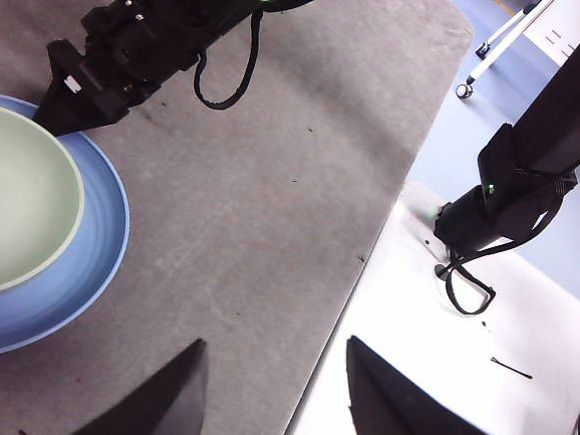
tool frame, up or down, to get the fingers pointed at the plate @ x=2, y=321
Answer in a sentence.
To aim directly at the plate @ x=2, y=321, the end effector must shift, in its own frame, down.
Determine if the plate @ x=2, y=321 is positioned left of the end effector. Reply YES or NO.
YES
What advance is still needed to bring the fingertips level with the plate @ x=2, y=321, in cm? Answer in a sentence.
Only counting the approach direction, the plate @ x=2, y=321 is forward of the fingertip plane by 14.8 centimetres.
